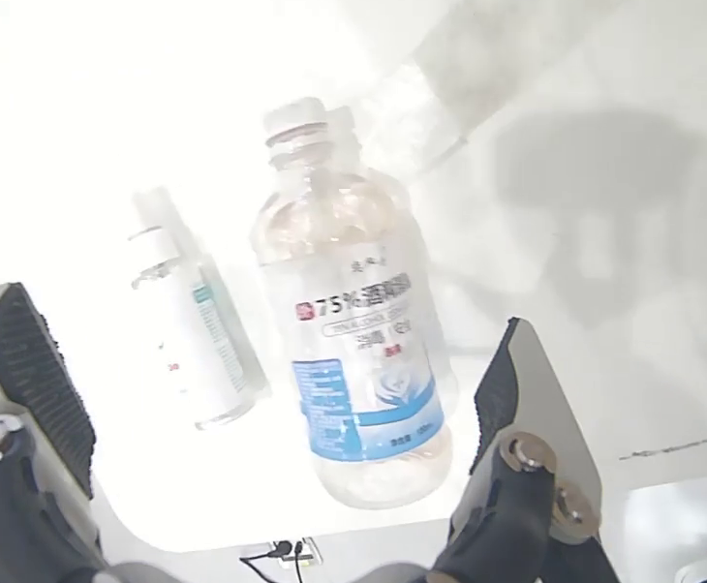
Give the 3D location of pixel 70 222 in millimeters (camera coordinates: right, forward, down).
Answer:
(-187, 281, -47)

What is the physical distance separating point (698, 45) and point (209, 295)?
247mm

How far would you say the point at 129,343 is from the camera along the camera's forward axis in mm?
292

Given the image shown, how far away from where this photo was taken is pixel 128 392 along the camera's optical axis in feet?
0.994

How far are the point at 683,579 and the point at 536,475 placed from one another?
595 millimetres

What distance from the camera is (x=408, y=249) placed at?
22.1 centimetres

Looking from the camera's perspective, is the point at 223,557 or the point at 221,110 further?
the point at 223,557

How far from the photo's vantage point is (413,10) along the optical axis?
0.701 ft

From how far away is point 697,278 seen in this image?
21.7 cm

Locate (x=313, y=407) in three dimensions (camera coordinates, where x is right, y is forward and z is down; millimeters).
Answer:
(-17, 202, 51)

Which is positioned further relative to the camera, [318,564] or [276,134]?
[318,564]

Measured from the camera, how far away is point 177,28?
23.7cm

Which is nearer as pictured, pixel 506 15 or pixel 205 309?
pixel 506 15

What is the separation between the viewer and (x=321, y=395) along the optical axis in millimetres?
198

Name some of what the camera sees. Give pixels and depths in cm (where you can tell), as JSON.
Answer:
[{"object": "clear bottle", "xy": [352, 327]}, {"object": "slim white bottle", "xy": [182, 327], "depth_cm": 24.1}]

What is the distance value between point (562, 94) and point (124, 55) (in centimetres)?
22.7

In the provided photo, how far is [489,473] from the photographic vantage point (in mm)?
91

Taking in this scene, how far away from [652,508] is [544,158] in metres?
0.488
